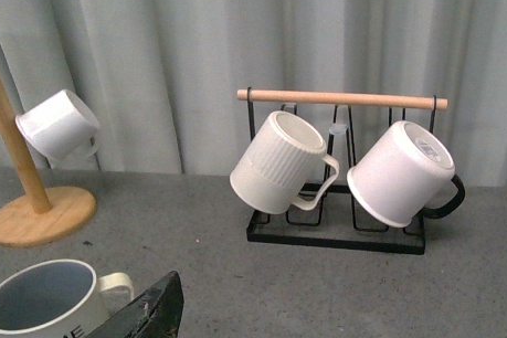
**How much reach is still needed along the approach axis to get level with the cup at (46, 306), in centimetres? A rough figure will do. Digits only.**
20

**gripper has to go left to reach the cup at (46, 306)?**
yes

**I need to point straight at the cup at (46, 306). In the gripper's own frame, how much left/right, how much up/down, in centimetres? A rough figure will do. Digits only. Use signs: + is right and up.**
[-25, -22]

